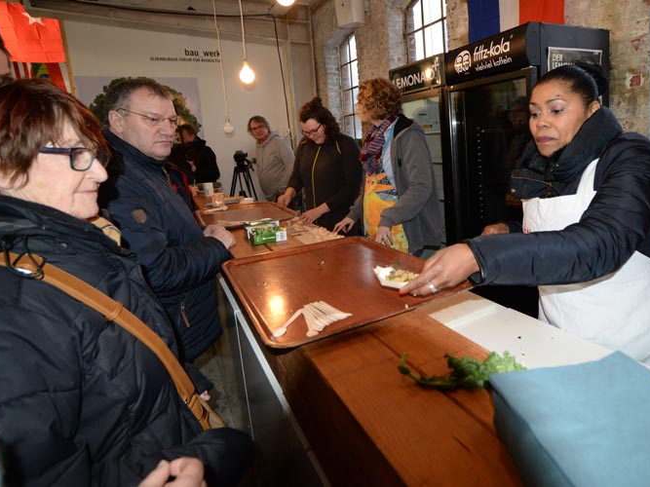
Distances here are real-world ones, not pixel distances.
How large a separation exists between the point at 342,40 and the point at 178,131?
4060mm

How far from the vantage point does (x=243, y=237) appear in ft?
9.00

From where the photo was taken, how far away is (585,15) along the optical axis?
11.9 feet

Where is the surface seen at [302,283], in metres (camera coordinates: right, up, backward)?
(-0.09, -0.17, -1.66)

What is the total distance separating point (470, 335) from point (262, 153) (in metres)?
5.20

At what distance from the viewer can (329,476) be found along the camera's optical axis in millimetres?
1047

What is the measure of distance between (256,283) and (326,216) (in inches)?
84.8

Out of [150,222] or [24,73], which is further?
[24,73]

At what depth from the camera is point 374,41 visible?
22.6 feet

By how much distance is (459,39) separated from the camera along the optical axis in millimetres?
5185

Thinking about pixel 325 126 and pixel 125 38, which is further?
pixel 125 38

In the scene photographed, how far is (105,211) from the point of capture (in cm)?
129

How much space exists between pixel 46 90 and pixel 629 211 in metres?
1.51

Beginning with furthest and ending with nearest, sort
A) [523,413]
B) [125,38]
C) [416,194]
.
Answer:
1. [125,38]
2. [416,194]
3. [523,413]

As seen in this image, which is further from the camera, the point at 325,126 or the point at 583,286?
the point at 325,126

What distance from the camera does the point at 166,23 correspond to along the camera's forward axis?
7602 millimetres

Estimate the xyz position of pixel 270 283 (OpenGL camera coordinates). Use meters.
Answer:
(-0.23, -0.17, -1.68)

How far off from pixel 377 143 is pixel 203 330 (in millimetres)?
1703

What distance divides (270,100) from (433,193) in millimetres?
7294

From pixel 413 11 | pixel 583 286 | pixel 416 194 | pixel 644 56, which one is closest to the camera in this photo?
pixel 583 286

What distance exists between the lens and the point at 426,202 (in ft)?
8.76

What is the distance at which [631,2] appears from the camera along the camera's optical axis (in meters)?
3.27

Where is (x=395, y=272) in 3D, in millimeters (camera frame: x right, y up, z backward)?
(282, -116, -1593)
